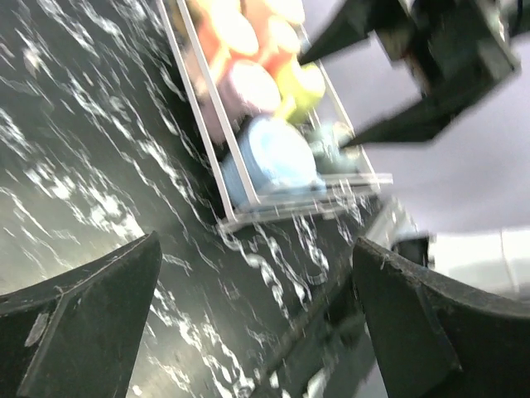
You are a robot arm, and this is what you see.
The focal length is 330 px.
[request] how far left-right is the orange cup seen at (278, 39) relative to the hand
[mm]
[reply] right by 27
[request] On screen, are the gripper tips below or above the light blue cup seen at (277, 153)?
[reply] below
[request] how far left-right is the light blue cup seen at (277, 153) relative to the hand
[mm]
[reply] right by 21
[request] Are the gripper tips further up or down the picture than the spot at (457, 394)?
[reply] up
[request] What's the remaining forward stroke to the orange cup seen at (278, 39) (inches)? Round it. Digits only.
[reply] 16
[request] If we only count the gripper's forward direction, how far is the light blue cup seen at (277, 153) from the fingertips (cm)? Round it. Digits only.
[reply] 21
